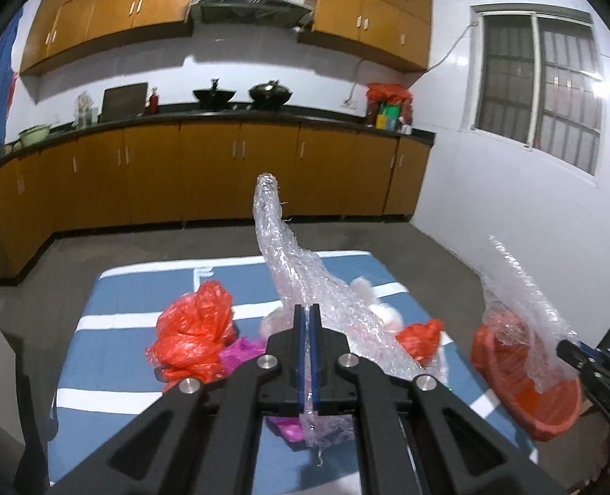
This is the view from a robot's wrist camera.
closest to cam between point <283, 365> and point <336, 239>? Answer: Point <283, 365>.
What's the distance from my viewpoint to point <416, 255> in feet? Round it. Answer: ~6 feet.
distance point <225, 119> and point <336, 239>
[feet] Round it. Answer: ~4 feet.
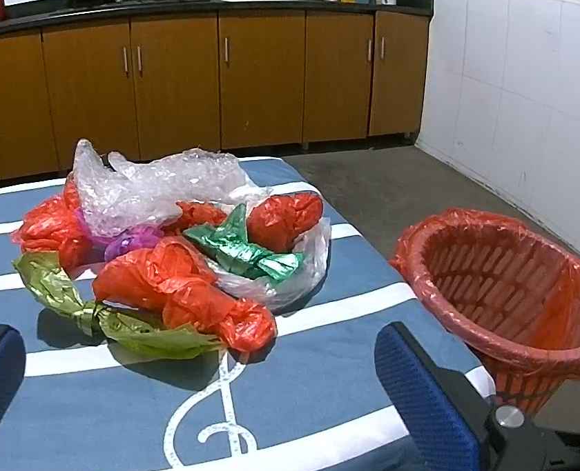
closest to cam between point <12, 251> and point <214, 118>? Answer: Point <12, 251>.
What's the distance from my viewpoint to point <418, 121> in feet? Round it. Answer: ~8 feet.
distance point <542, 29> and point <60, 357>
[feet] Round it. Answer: ~6 feet.
